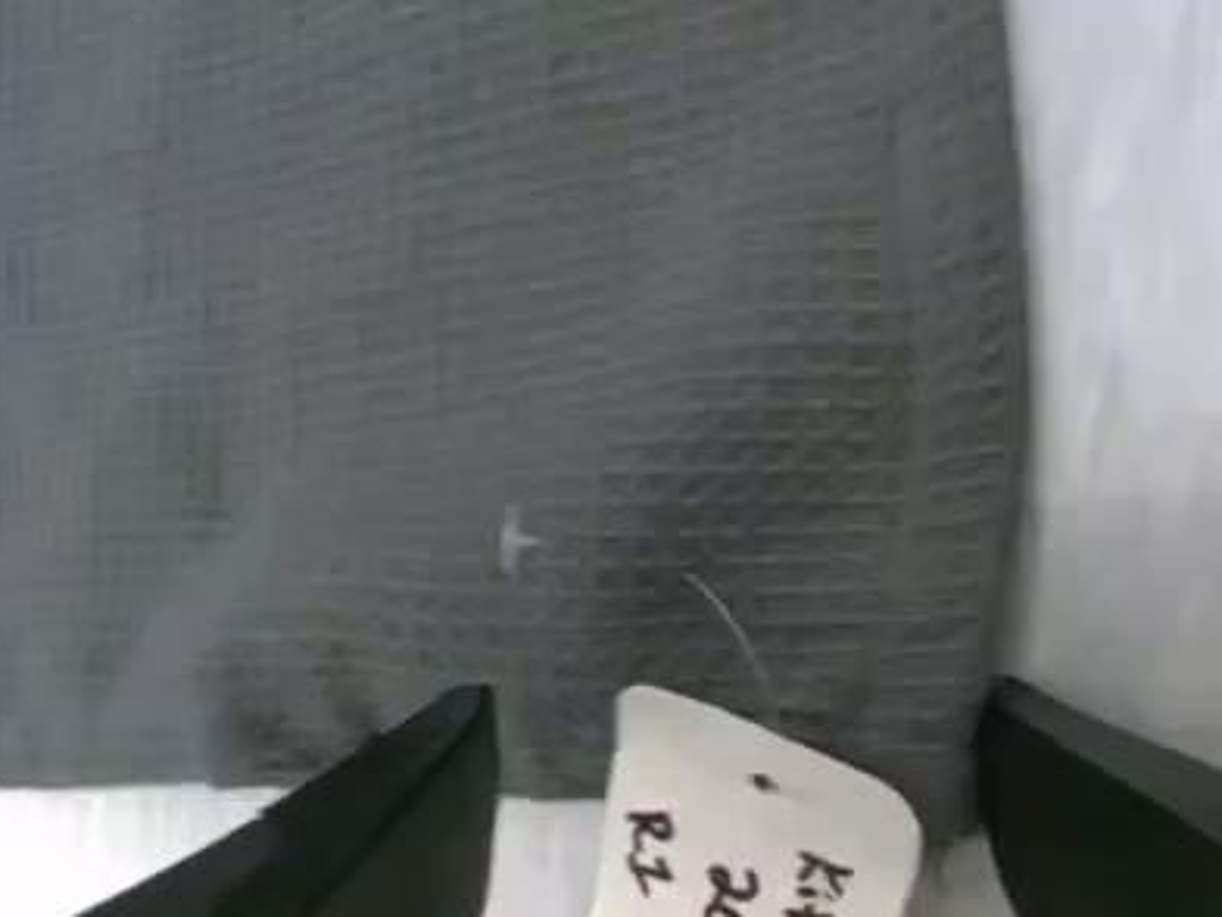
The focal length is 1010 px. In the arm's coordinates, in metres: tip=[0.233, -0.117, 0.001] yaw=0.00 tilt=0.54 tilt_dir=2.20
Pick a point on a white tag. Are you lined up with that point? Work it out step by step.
White tag: pixel (746, 899)
Spot straight below the gripper: (747, 742)
Gap right in the picture: about 0.000 m
Gap up in the picture: about -0.018 m
Picture right, in the arm's axes = (cos(yaw), sin(yaw)) = (cos(0.00), sin(0.00)) = (1.000, 0.000)
Picture up, in the arm's axes = (-sin(yaw), cos(yaw)) = (0.000, 1.000)
Move = gap right * picture right + gap up * picture up = 0.000 * (1.000, 0.000) + (-0.018) * (0.000, 1.000) = (0.000, -0.018) m
New position = tip + move = (0.233, -0.117) + (0.000, -0.018) = (0.233, -0.135) m
Distance to move = sqrt(0.000^2 + (-0.018)^2) = 0.018 m
Lined up (within 0.02 m)? 0.018 < 0.02, so yes
